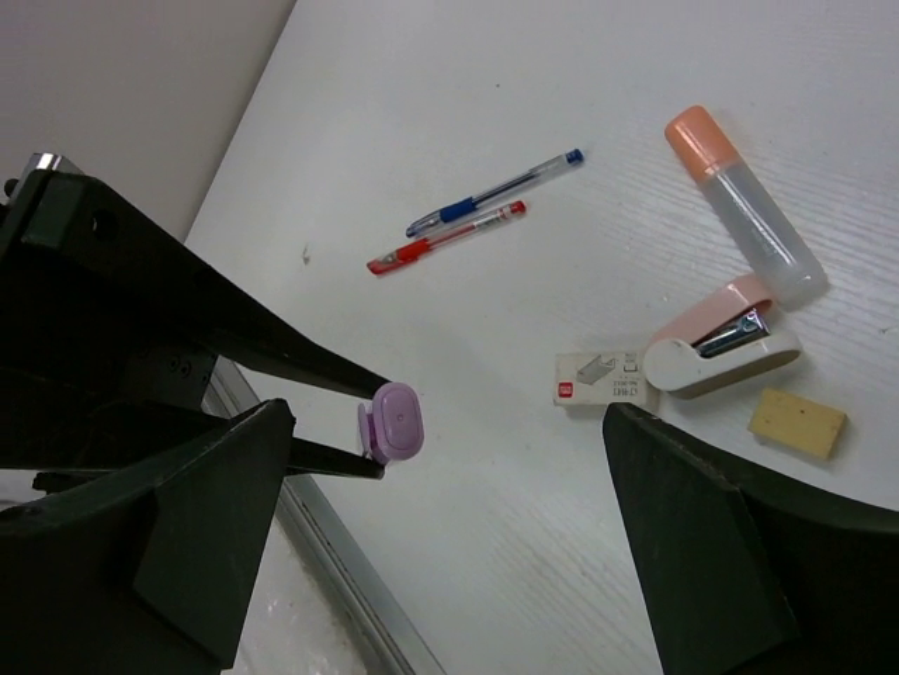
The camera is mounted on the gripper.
1. If this photo were rotated 180 degrees, would the staple box at pixel (604,377) end up right of centre?
A. no B. yes
A. no
2. Was the camera aimed too far right to have the staple box at pixel (604,377) centred?
A. yes B. no
B. no
